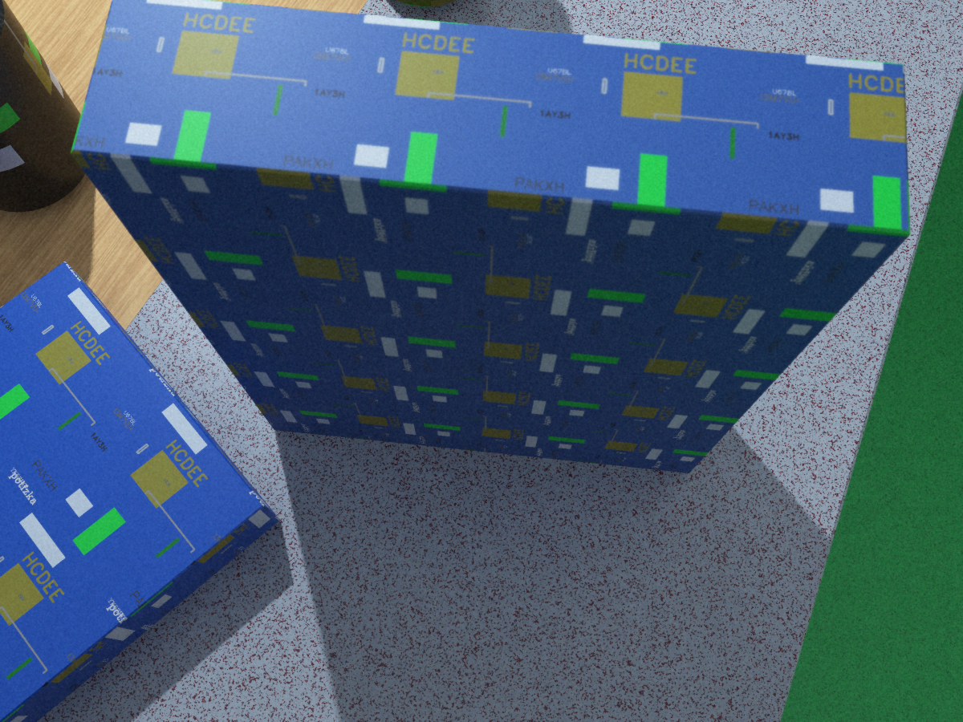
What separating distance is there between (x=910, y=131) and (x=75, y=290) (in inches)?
18.87

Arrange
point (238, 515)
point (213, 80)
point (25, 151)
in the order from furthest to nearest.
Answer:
point (25, 151), point (238, 515), point (213, 80)

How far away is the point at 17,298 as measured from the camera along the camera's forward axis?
1.688 ft

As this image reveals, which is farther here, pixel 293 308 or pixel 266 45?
pixel 293 308

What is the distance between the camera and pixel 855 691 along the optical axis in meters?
1.11

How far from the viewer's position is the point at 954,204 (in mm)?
1301

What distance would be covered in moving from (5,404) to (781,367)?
0.37 meters

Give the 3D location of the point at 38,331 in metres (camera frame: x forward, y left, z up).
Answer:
(0.509, 0.223, 0.015)

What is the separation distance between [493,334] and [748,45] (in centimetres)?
35.1

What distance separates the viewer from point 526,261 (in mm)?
300

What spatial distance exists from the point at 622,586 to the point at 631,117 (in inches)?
11.90

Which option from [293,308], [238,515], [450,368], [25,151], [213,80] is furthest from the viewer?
[25,151]

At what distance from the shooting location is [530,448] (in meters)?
0.51

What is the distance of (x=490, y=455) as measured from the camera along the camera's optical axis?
0.53 meters

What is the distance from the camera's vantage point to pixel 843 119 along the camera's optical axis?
0.27 metres

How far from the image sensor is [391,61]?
0.28m

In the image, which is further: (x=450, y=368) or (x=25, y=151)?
(x=25, y=151)

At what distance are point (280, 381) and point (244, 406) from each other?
101 millimetres

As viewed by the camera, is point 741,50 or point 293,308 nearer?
point 741,50

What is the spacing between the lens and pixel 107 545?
47.4 cm

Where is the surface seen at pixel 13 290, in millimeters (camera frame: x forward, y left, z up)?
(561, 261, 39)

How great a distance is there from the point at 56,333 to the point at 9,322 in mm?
25

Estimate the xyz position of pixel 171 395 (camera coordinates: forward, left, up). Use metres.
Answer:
(0.498, 0.153, -0.017)
